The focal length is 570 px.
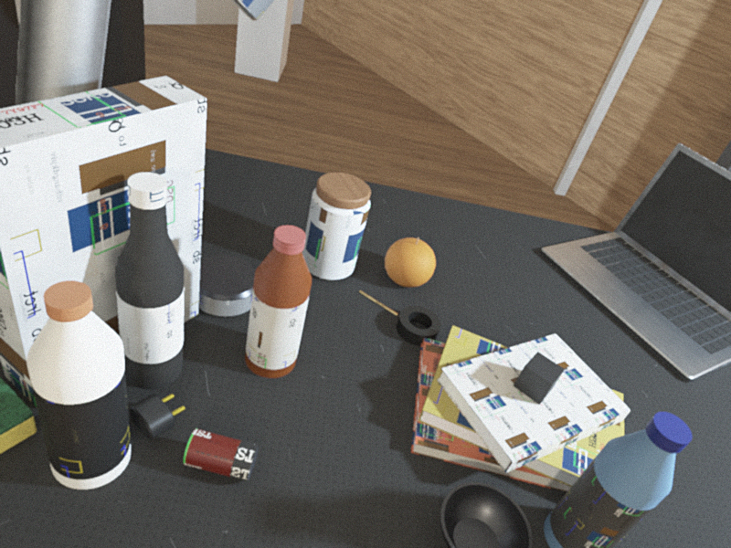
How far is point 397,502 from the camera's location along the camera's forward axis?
0.547 m

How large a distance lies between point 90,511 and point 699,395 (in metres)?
0.740

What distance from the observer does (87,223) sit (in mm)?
478

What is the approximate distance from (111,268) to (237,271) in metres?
0.192

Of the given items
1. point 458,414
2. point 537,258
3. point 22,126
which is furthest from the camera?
point 537,258

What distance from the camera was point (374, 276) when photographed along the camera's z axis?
2.669 feet

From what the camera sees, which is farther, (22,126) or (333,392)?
(333,392)

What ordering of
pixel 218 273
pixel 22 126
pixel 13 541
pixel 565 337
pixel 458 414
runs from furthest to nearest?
pixel 565 337 > pixel 218 273 > pixel 458 414 > pixel 13 541 > pixel 22 126

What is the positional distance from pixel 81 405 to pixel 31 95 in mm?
296

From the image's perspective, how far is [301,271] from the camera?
1.838 ft

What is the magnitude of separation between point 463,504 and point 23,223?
45.5cm

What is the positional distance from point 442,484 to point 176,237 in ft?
1.212

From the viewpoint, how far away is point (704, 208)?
0.929m

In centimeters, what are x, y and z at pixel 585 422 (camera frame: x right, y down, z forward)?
(23.5, 15.8, 60.5)

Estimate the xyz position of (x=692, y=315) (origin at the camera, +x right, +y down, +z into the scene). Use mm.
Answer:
(510, 65, 886)

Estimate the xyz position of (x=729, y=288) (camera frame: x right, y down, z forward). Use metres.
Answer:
(0.579, 0.023, 0.902)

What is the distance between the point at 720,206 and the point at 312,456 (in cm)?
76.9

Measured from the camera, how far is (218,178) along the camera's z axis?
0.926 m

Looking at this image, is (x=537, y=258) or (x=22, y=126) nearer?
(x=22, y=126)

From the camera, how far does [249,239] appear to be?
818 mm

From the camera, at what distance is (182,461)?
0.533 m

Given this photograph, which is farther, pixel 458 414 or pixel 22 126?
pixel 458 414

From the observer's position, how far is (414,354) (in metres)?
0.708
